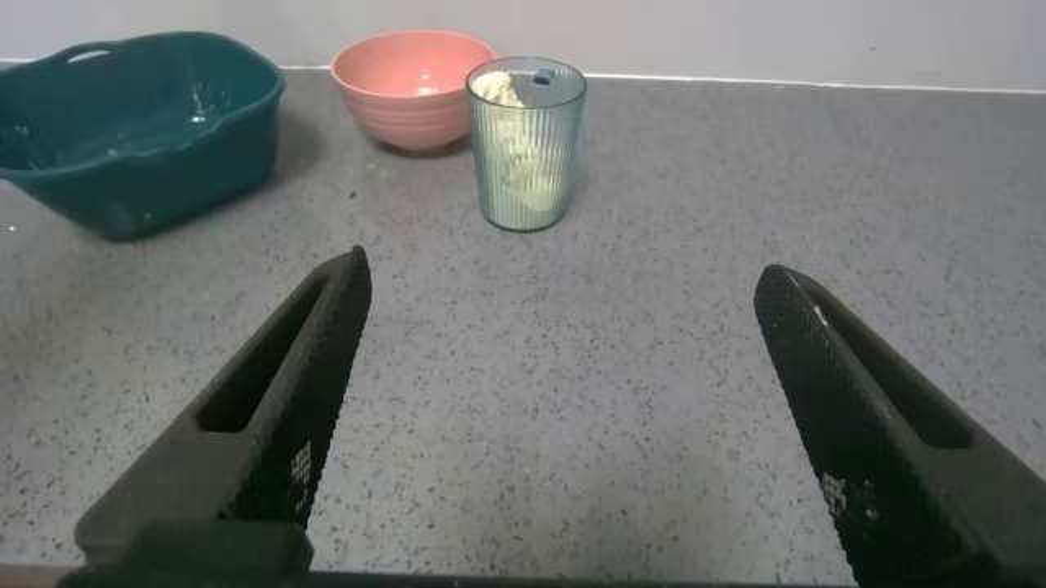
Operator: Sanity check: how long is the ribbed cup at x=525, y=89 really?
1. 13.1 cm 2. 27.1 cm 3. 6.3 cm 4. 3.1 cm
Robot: 1
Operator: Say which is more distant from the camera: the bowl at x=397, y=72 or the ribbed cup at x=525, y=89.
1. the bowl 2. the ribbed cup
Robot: 1
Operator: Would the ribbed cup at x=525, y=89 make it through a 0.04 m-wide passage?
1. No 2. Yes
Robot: 1
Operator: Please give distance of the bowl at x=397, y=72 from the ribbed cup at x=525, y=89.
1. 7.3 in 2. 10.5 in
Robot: 1
